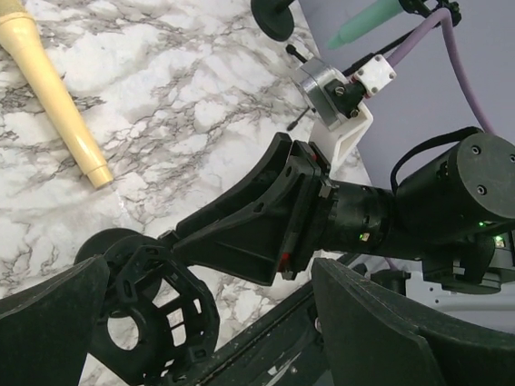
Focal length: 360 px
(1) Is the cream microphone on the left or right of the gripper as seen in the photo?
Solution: Easy: left.
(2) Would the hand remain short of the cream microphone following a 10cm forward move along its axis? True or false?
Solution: true
